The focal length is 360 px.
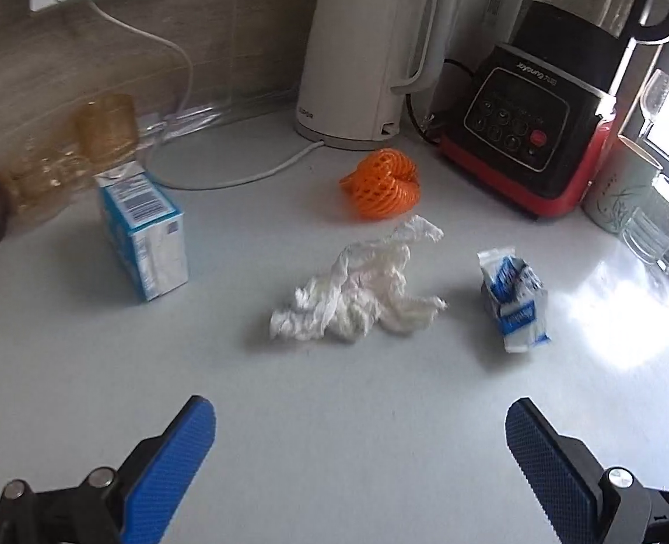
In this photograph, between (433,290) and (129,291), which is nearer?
(129,291)

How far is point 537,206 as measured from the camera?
38.1 cm

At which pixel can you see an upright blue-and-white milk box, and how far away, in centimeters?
[145,236], 21.0 centimeters

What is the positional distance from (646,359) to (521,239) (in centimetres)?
20.1

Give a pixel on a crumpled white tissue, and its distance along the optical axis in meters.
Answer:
(361,291), 0.260 meters

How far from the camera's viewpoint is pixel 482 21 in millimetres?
410

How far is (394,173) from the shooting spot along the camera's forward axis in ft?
1.117

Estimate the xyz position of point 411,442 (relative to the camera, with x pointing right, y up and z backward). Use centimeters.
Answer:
(4.6, -10.3, -19.7)

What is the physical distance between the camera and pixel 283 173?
38.7 cm

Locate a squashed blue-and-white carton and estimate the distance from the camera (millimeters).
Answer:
(515, 306), 244 millimeters

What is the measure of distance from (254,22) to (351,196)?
0.302 m

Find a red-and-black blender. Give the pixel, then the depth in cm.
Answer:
[553, 101], 32.3 cm

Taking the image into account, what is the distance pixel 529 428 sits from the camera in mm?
87

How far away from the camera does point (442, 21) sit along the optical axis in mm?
303

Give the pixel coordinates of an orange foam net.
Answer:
(381, 186)

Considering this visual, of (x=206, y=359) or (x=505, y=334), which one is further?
(x=505, y=334)

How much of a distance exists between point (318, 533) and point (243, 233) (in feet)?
0.794

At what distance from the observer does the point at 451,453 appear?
0.193 m

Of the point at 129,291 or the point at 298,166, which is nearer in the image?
the point at 129,291

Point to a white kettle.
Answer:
[367, 49]

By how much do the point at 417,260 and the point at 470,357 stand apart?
102mm

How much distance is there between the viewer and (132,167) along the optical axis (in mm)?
260

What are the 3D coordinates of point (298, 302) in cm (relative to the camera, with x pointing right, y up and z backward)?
(-2.3, -1.9, -23.1)
